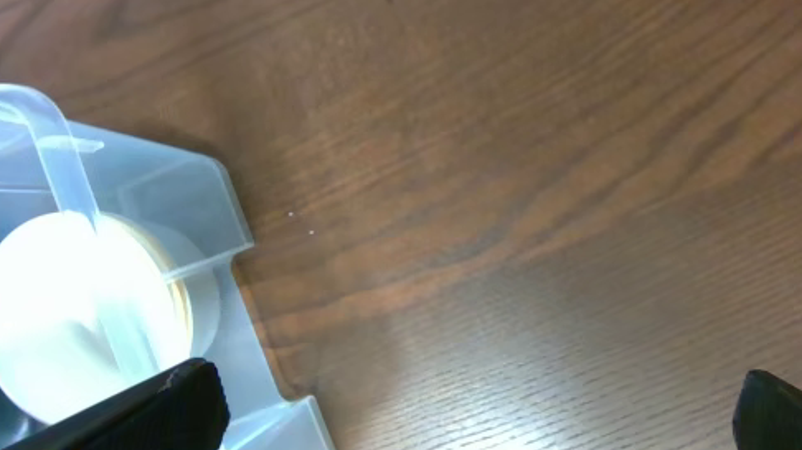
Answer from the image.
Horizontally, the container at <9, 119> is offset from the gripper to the left.
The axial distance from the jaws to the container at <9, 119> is 14.9 cm.
